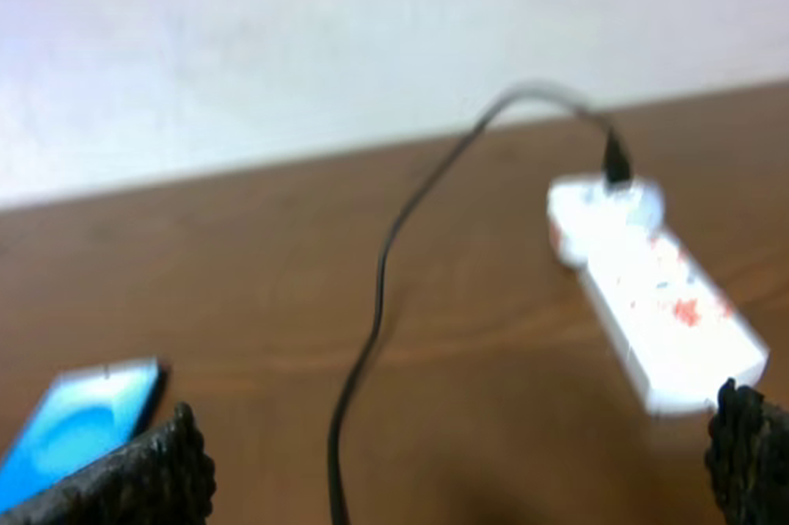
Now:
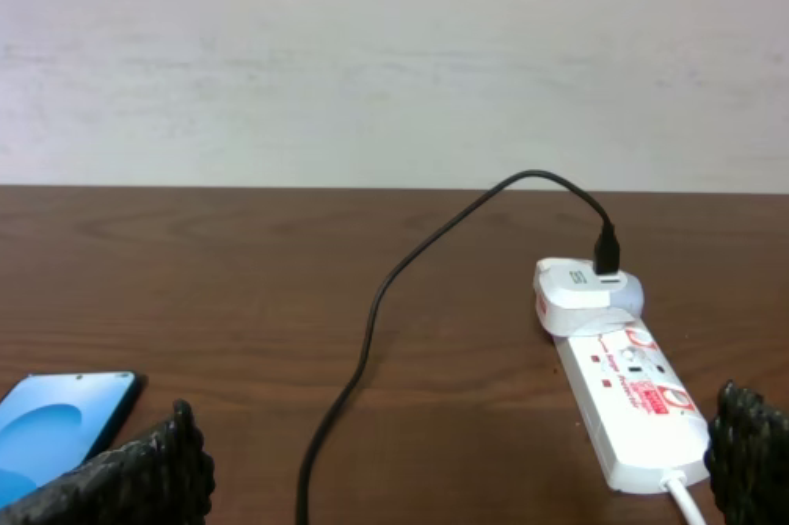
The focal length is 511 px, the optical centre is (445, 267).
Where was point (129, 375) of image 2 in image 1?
[153, 369]
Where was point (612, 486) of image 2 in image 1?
[649, 409]
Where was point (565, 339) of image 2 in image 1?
[584, 265]
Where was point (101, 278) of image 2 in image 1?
[116, 279]
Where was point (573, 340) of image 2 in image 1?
[592, 266]
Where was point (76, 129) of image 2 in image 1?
[68, 137]
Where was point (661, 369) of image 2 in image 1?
[690, 280]
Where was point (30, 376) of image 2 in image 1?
[61, 383]
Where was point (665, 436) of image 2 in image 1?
[704, 348]
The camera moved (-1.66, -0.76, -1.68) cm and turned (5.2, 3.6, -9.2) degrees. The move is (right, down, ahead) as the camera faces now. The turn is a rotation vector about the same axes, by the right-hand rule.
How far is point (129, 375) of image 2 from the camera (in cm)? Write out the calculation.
In image 1: (153, 369)
Lens distortion: small
Corrected for the turn = (153, 369) rotated by (-5.2, -3.6, 9.2) degrees = (85, 369)
Parallax in x = 85 − 129 = -44 px
Pixels from centre = 85 − 445 = -360 px
Depth = (focal length × move right − pixels from centre × move ahead) / parallax = (511 × (-1.66) − (-360) × (-1.68)) / (-44) = (-848.26 − 604.8) / (-44) = -1453.06 / (-44) = 33.0 cm
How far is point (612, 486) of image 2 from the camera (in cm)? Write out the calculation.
In image 1: (649, 409)
Lens distortion: small
Corrected for the turn = (649, 409) rotated by (-5.2, -3.6, 9.2) degrees = (590, 486)
Parallax in x = 590 − 612 = -22 px
Pixels from centre = 590 − 445 = 145 px
Depth = (focal length × move right − pixels from centre × move ahead) / parallax = (511 × (-1.66) − 145 × (-1.68)) / (-22) = (-848.26 − (-243.6)) / (-22) = -604.66 / (-22) = 27.5 cm
